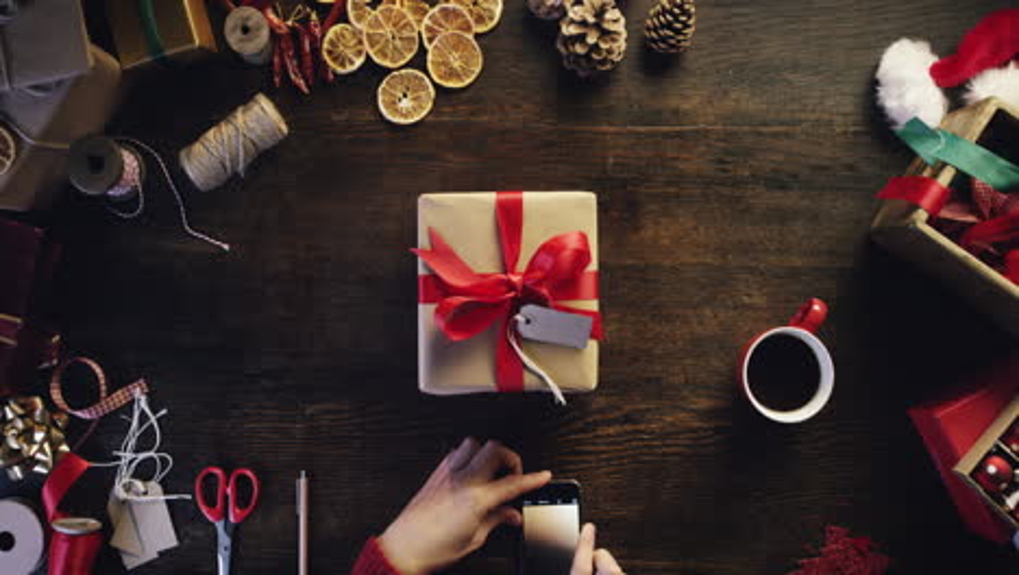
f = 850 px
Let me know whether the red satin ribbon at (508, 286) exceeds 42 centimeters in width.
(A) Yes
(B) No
B
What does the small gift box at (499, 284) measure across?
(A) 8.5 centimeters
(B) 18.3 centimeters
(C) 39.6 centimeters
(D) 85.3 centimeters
B
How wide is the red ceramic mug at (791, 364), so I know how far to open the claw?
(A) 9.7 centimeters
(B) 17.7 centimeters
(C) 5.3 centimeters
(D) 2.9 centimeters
A
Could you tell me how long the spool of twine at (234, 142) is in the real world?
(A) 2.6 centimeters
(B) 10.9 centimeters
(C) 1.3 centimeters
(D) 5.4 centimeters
B
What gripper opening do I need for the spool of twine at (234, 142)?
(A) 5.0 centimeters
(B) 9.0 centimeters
A
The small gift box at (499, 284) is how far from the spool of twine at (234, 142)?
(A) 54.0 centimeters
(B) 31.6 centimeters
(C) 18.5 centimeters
B
